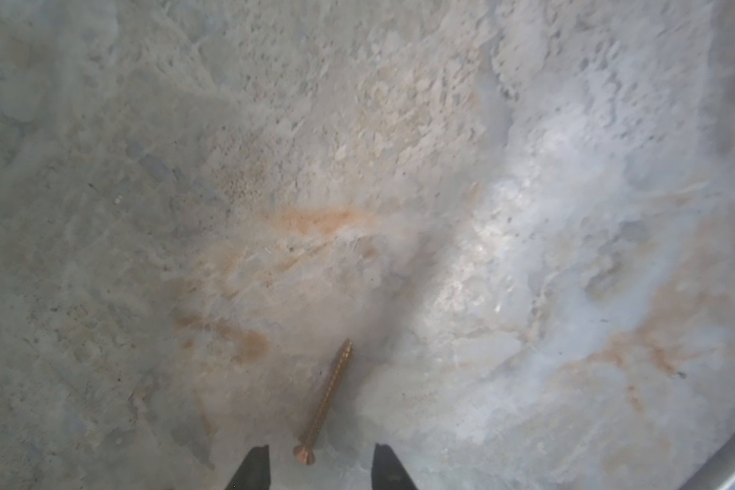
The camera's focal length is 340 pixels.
**How much reach is still needed along the approach axis to get level with the brass screw near (305, 450)? Answer in cm.**
1.3 cm.

**Please report the left/right offset of the brass screw near (305, 450) from the gripper. Answer in cm.**
0.4 cm to the left.

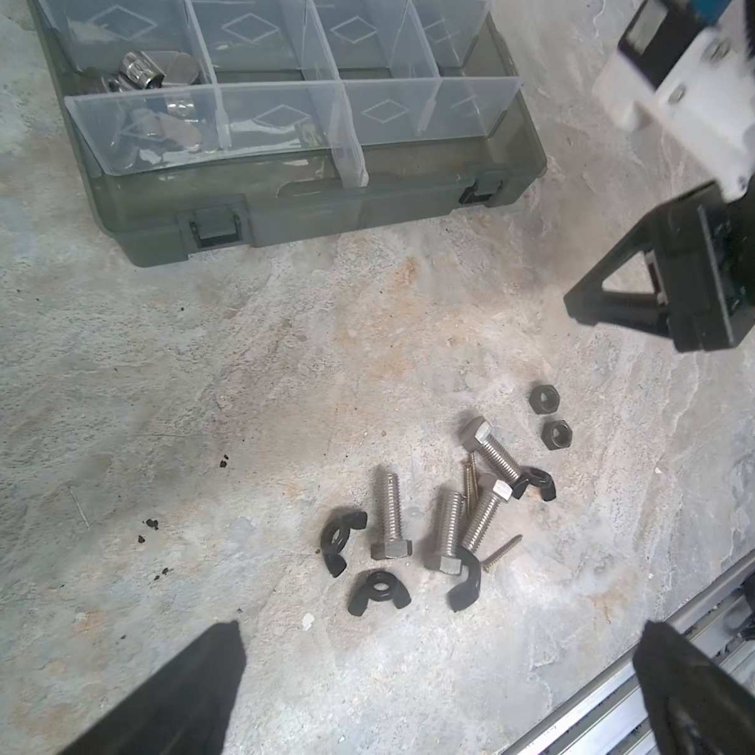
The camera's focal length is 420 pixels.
**How much reach is still needed along the approach axis to get level with the black hex nut near (559, 436)?
1: 12.2 cm
2: 44.4 cm
3: 23.3 cm
4: 84.7 cm**
3

**Please report the left/right offset of the black hex nut near (559, 436) from the gripper.
1: 10.0 cm to the left
2: 10.0 cm to the right**
2

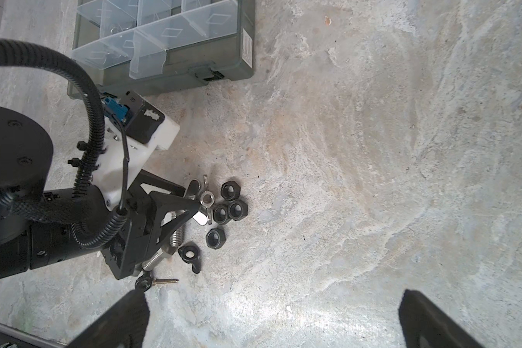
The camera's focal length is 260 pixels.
**How much reach is still needed along the approach axis to get level with the white label near (247, 45)?
1: 26.5 cm
2: 6.3 cm
3: 12.9 cm
4: 3.1 cm**
1

**Please report the left/right offset of the white label near (247, 45) from the gripper.
1: 2.6 cm to the left
2: 2.6 cm to the right**
1

